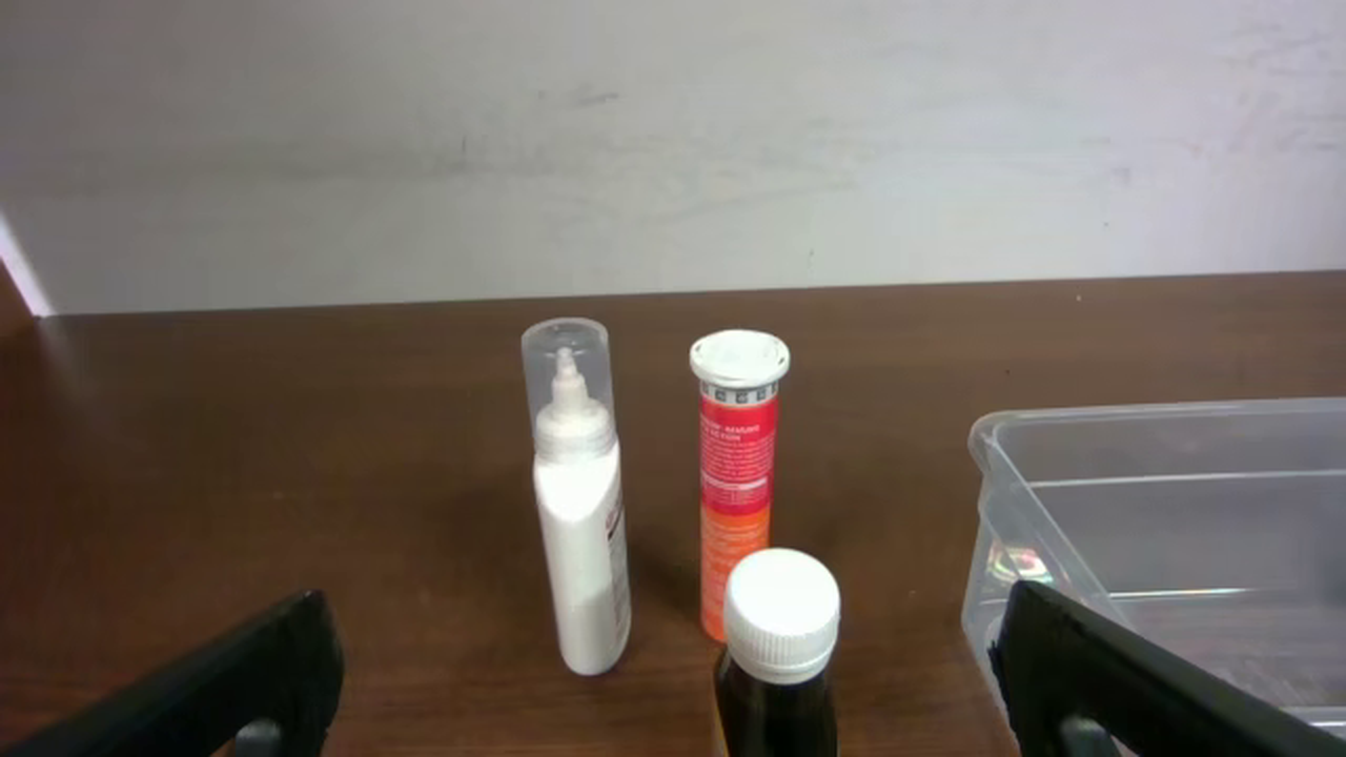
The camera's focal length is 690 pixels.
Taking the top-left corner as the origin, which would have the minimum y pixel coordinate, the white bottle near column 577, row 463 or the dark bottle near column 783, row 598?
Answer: the white bottle
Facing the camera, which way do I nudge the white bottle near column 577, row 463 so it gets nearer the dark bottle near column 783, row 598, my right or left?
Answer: left
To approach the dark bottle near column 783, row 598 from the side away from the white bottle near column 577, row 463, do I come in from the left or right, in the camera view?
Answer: right
